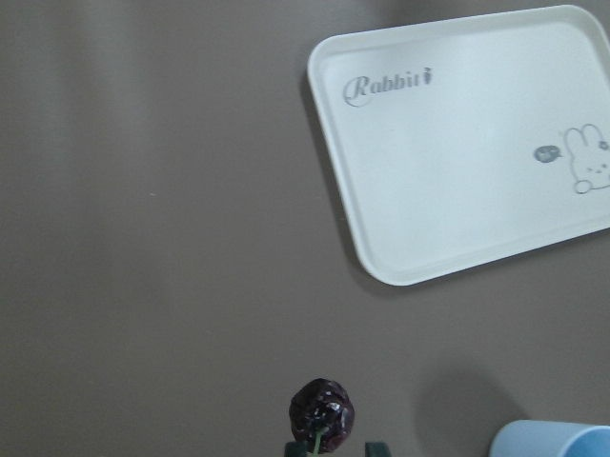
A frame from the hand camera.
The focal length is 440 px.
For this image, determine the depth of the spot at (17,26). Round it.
0.35 metres

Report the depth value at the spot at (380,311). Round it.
0.35 metres

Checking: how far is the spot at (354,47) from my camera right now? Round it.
0.39 metres

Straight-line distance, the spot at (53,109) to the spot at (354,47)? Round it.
0.25 metres

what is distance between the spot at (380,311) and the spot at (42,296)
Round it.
0.24 metres

